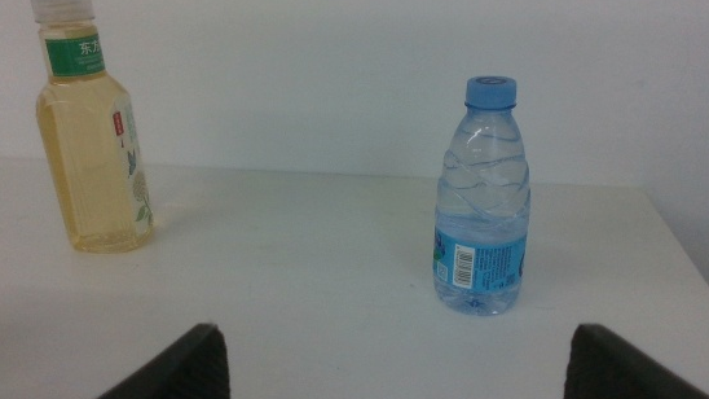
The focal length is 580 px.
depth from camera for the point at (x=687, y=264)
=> Depth: 0.479m.
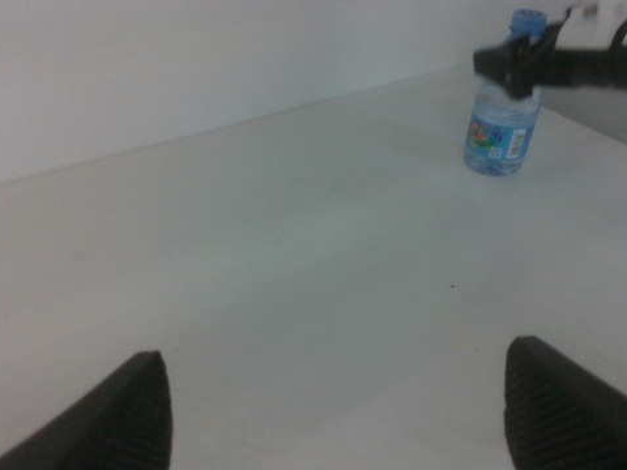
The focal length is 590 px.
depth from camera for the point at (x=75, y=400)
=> Depth: 0.390m.
